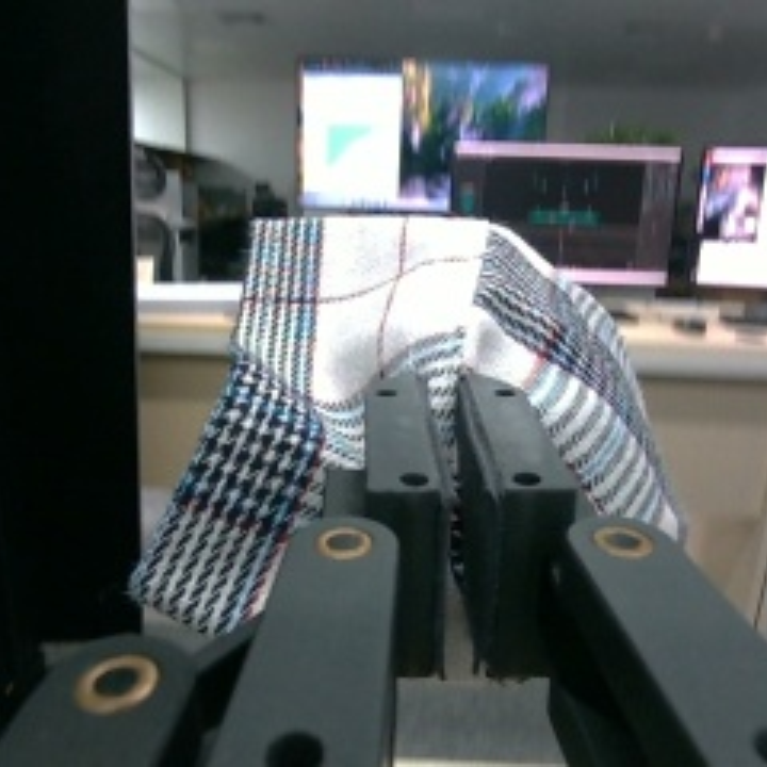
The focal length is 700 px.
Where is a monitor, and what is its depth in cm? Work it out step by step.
Location: (583, 196)
Edges: (451, 211), (671, 216)
Size in the image = sqrt((671 - 451)^2 + (216 - 211)^2) = 220 px
Actual size ≈ 59.6 cm
Distance = focal length * actual size / size in the image = 700 * 59.6 / 220 = 189.6 cm
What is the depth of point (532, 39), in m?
5.196
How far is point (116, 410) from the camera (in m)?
1.235
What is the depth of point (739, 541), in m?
1.757
